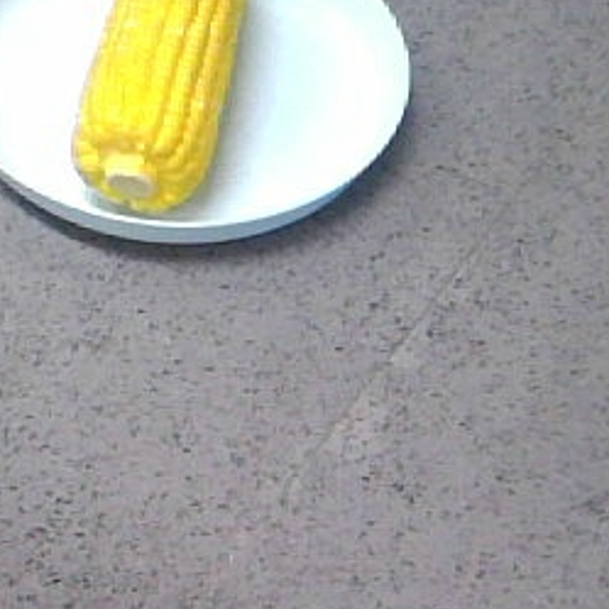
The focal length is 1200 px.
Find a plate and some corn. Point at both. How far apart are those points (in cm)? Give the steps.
Plate: at (321, 84), depth ≈ 49.0 cm
Corn: at (152, 103), depth ≈ 41.7 cm
Difference across the image ≈ 7.2 cm
Depth difference = 49.0 - 41.7 = 7.3 cm
Straight-line distance = sqrt(difference across the image^2 + depth difference^2) = sqrt(7.2^2 + 7.3^2) = 10.3 cm
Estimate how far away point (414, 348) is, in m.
0.42
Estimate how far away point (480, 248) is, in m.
0.45
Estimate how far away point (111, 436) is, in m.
0.40
